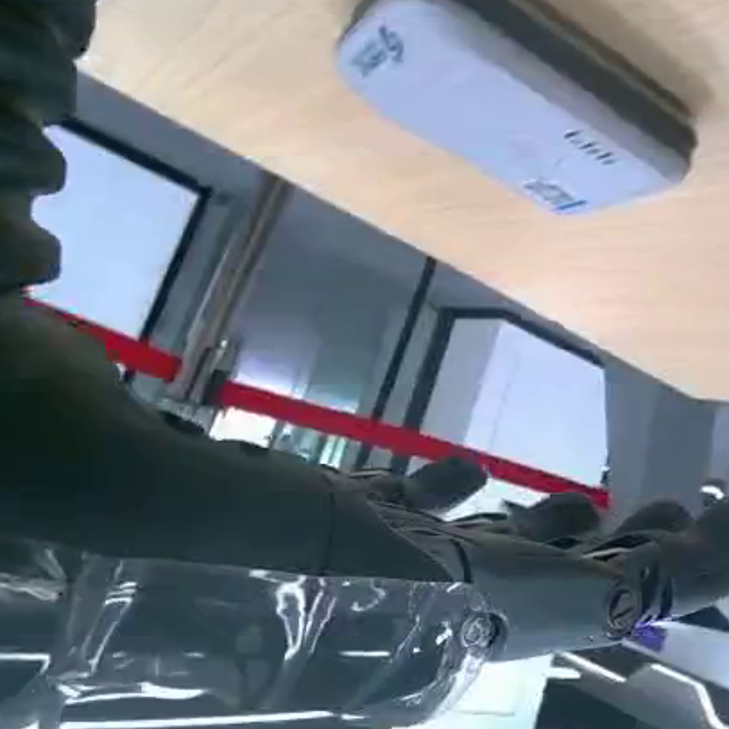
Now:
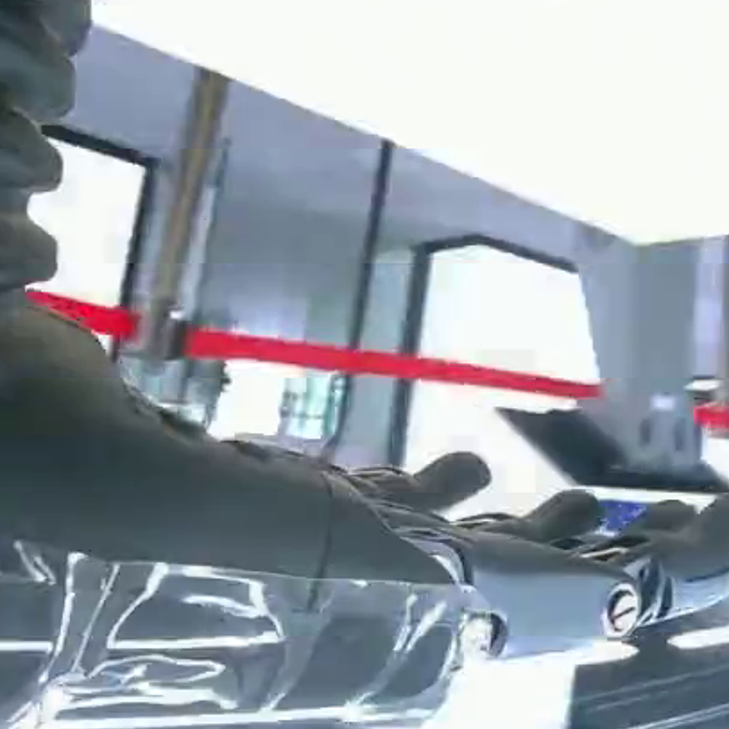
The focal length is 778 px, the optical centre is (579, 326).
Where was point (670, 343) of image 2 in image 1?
[685, 453]
